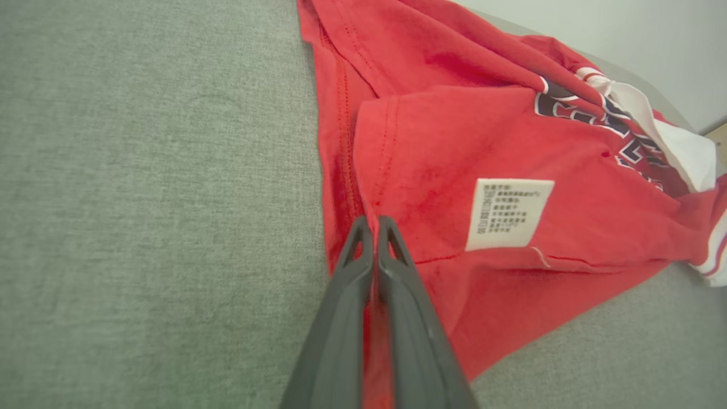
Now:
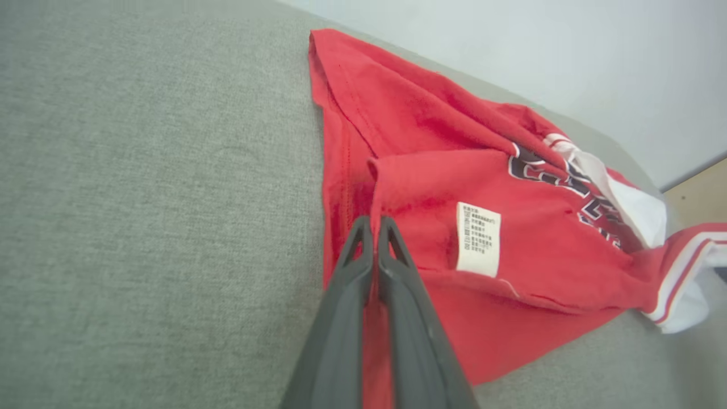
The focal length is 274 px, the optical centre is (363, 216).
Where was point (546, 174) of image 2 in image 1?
[579, 112]
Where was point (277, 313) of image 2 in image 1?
[273, 279]
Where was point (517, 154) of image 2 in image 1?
[545, 90]
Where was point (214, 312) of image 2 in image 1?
[199, 282]
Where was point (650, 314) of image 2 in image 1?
[698, 267]
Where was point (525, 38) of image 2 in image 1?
out of view
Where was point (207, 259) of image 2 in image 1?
[187, 222]
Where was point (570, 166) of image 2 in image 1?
[607, 101]
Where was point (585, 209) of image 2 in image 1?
[623, 151]
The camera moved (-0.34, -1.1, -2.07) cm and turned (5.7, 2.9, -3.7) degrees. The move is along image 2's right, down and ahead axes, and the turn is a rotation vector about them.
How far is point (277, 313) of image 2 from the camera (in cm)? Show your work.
Match in image 1: (273, 279)
Lens distortion: small
Corrected for the turn = (273, 279) rotated by (-5.7, -2.9, 3.7) degrees = (250, 303)
Shift in x = 250 − 277 = -27 px
Pixels from centre = 250 − 363 = -113 px
Depth = (focal length × move right − pixels from centre × move ahead) ÷ shift = (274 × (-0.34) − (-113) × (-2.07)) ÷ (-27) = (-93.16 − 233.91) ÷ (-27) = -327.07 ÷ (-27) = 12.1 cm
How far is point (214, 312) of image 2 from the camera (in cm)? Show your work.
Match in image 1: (199, 282)
Lens distortion: small
Corrected for the turn = (199, 282) rotated by (-5.7, -2.9, 3.7) degrees = (169, 302)
Shift in x = 169 − 214 = -45 px
Pixels from centre = 169 − 363 = -194 px
Depth = (focal length × move right − pixels from centre × move ahead) ÷ shift = (274 × (-0.34) − (-194) × (-2.07)) ÷ (-45) = (-93.16 − 401.58) ÷ (-45) = -494.74 ÷ (-45) = 11.0 cm
